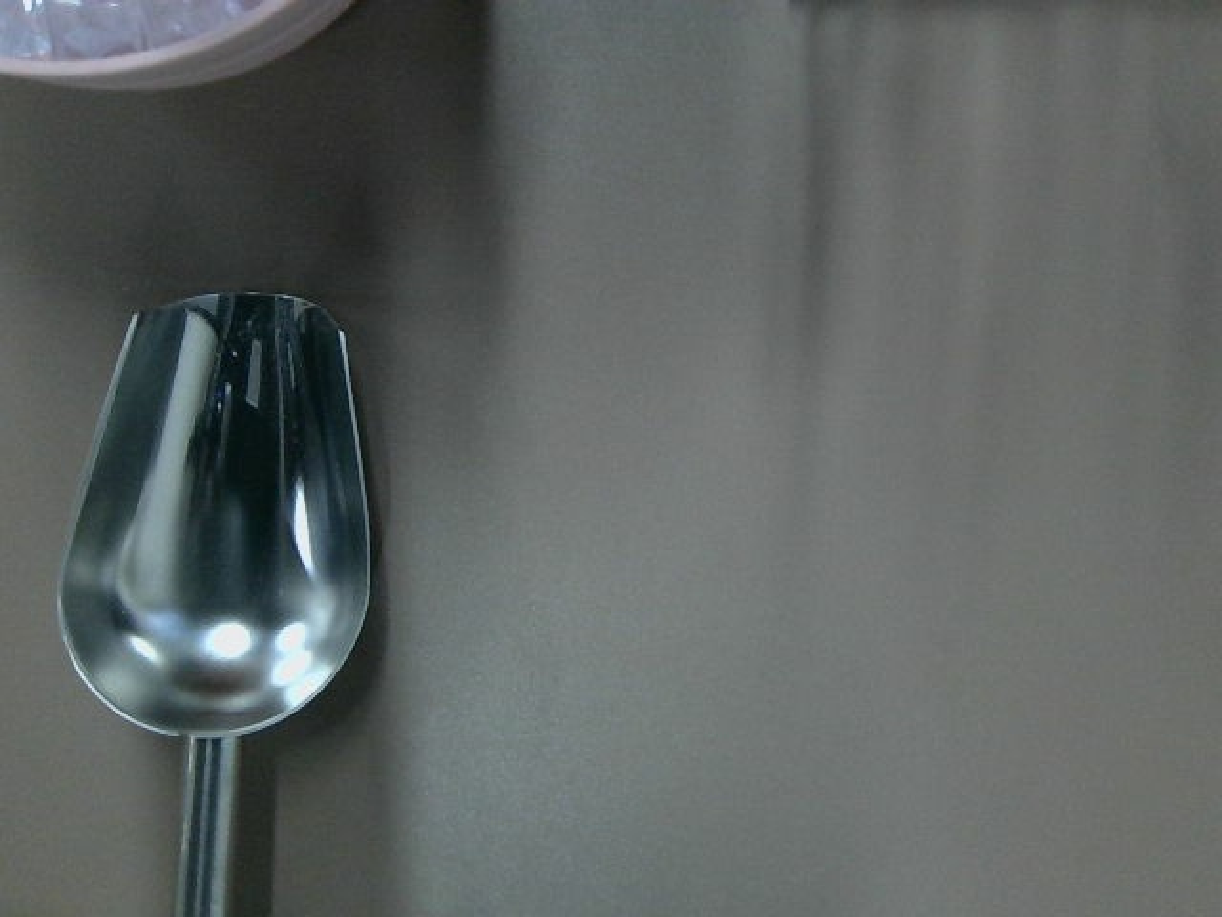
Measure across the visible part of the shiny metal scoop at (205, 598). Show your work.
Real size ≈ 9.3 cm
Edge pixels: (63, 565), (356, 634)
Apparent size = √((356 - 63)² + (634 - 565)²) = 301 px
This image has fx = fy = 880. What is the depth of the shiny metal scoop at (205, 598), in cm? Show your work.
Depth = focal length · real size / apparent size = 880 · 9.3 / 301 = 27.2 cm
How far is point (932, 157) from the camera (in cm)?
32.9
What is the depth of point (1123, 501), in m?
0.346
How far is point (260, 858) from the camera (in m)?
0.330
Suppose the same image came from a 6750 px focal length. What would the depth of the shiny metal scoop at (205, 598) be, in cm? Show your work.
Depth = focal length · real size / apparent size = 6750 · 9.3 / 301 = 208.6 cm
